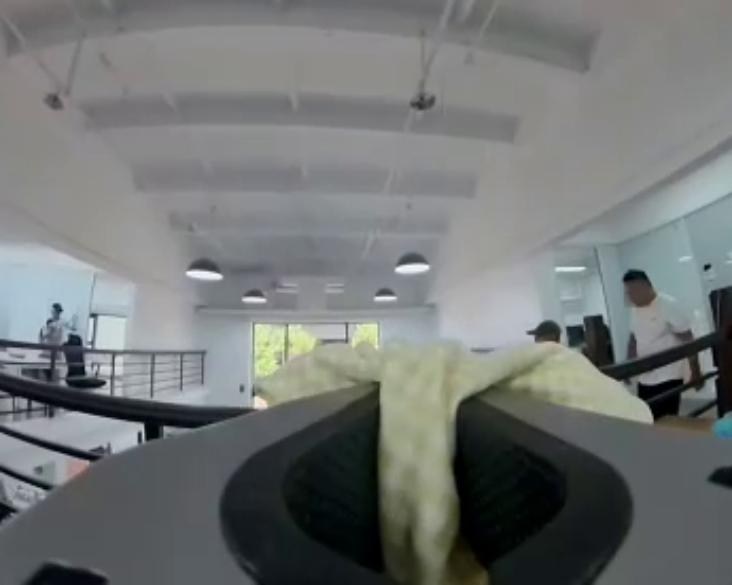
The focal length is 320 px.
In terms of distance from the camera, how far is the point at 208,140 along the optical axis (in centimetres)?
364.4

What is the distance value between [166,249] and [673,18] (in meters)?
7.525

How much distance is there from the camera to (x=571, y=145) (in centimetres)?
271.4

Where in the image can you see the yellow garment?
[421,492]

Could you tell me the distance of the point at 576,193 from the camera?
280.2 cm

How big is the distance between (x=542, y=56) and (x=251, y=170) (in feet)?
13.026

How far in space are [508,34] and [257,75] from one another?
8.197 feet

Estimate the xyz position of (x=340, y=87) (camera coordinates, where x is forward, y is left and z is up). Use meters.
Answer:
(2.926, 0.321, 2.119)

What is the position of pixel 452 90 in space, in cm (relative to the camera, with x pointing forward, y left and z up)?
(286.0, -89.5, 213.4)

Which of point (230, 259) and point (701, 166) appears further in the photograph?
point (230, 259)

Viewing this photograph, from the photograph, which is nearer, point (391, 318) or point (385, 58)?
point (385, 58)

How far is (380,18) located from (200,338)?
686.0 cm

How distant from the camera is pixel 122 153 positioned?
3.726 metres

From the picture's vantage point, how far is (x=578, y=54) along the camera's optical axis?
2149 millimetres

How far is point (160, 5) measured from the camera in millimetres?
1788

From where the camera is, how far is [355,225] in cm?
567.2

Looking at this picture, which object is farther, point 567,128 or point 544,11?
point 567,128

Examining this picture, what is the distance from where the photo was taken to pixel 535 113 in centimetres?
311.3
